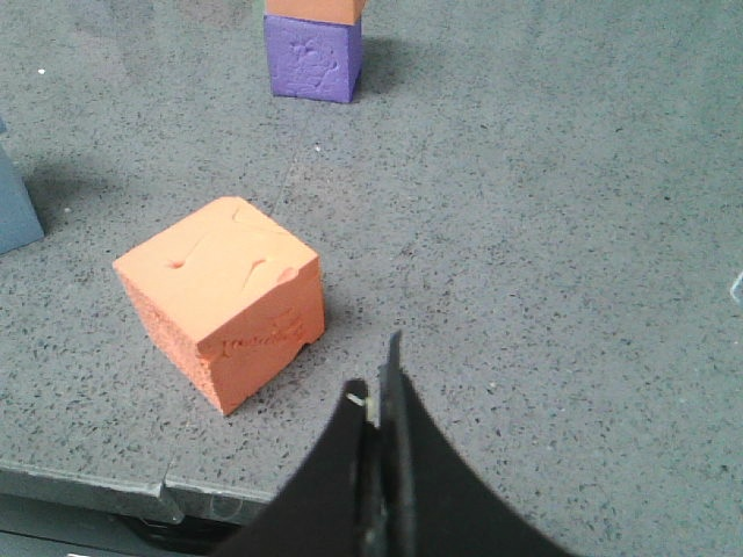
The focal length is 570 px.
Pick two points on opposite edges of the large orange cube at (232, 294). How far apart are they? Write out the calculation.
Physical size ≈ 8.2 cm
Opposite edges: (173, 226), (290, 361)
Size in the image = √((290 − 173)² + (361 − 226)²) = 179 px
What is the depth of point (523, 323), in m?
0.29
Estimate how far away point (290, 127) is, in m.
0.40
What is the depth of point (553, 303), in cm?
30.3
